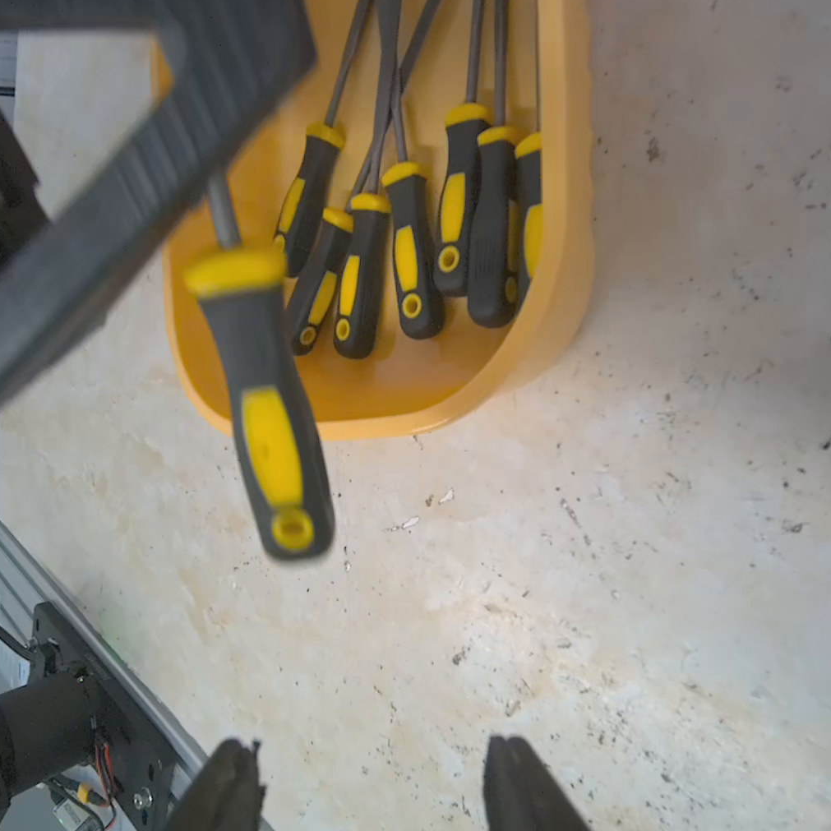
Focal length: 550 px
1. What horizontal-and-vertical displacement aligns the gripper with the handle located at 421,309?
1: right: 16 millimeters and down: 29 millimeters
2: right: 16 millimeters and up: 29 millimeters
2
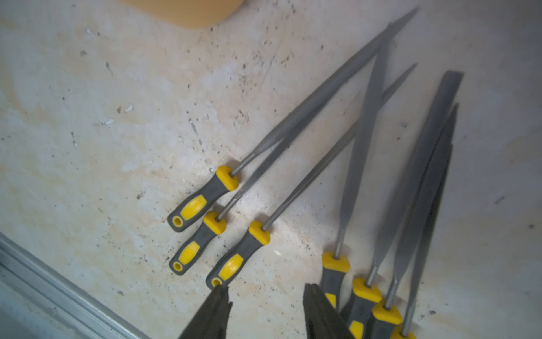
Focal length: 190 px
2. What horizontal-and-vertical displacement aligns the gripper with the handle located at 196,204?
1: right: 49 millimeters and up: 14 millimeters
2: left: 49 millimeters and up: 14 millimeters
2
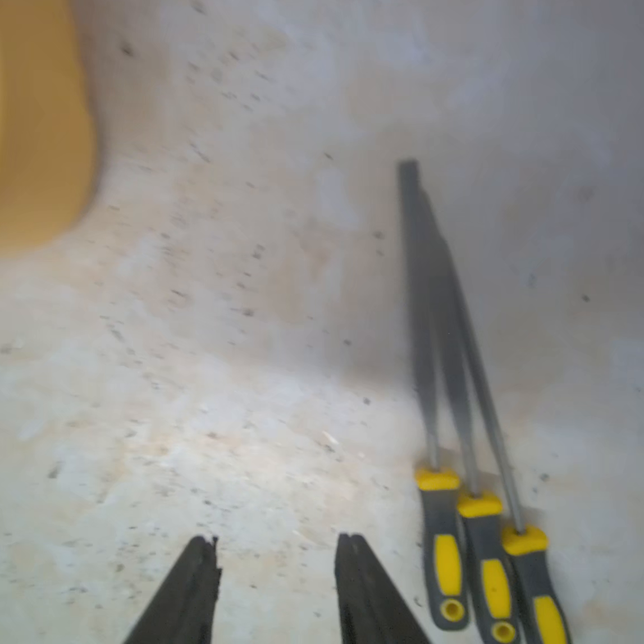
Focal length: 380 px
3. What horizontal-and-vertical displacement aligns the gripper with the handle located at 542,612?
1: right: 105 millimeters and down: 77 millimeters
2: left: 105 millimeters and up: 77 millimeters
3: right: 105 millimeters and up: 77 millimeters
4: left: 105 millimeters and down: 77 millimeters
1
